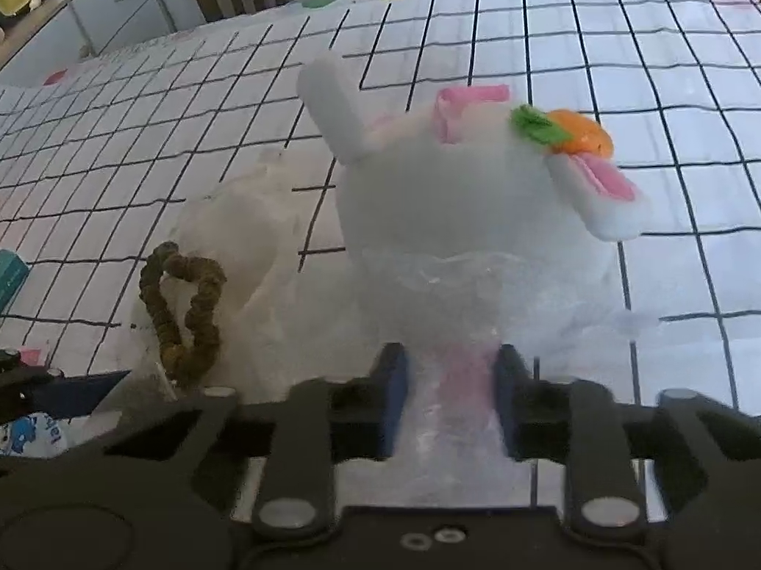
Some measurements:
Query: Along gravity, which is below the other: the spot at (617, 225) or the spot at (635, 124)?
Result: It's the spot at (635, 124).
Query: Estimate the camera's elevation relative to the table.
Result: The camera is at 19.4 cm.
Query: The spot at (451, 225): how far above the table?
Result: Its height is 7.1 cm.
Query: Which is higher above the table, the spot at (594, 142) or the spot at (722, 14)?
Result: It's the spot at (594, 142).
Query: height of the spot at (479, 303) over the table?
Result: It's 6.9 cm up.
